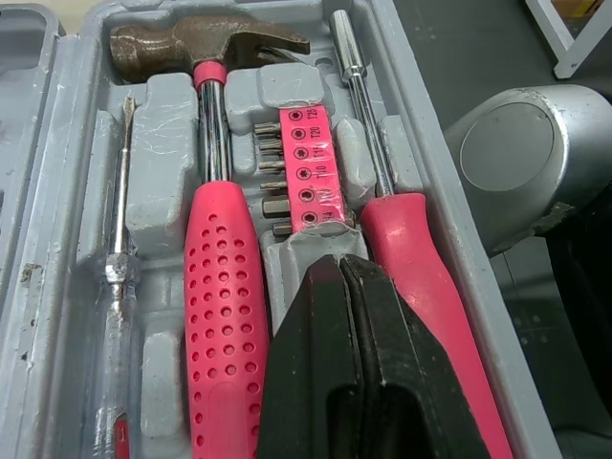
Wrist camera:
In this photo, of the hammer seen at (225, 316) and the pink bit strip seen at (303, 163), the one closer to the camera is the hammer.
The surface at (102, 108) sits 12.7 centimeters from the camera.
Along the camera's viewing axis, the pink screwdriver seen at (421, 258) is 10.0 centimeters out.
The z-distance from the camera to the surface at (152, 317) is 10.5 centimeters.
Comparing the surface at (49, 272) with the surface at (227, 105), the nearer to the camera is the surface at (49, 272).
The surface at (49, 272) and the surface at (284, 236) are 6.2 centimeters apart.
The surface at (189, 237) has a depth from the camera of 10.6 centimeters.
